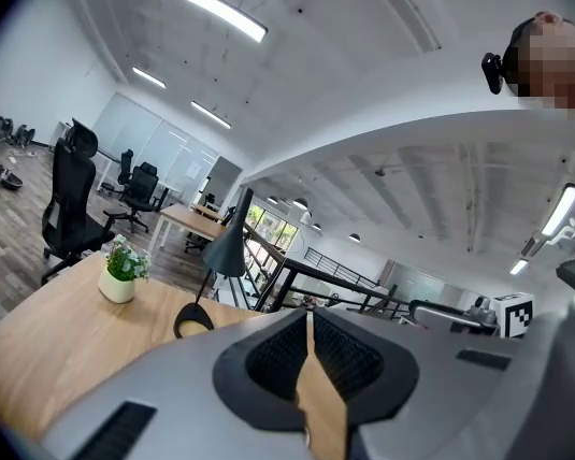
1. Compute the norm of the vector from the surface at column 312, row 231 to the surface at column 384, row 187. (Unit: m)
about 4.28 m
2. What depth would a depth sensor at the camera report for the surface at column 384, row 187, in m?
about 3.74 m
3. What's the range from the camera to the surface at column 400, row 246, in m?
about 5.32 m
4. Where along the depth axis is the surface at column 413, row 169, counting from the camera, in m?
about 2.57 m
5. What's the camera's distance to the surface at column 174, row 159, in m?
about 4.11 m
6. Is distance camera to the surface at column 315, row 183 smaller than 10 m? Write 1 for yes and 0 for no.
1
